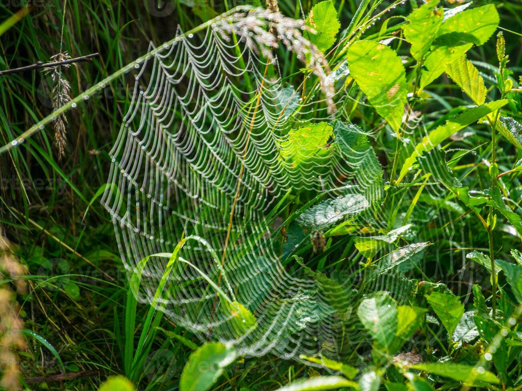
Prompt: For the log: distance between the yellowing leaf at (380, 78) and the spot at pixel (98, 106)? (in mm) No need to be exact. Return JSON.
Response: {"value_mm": 383}

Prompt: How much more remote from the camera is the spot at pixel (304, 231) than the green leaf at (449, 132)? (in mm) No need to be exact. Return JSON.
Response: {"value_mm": 124}

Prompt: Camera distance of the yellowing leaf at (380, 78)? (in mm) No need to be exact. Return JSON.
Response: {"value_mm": 579}

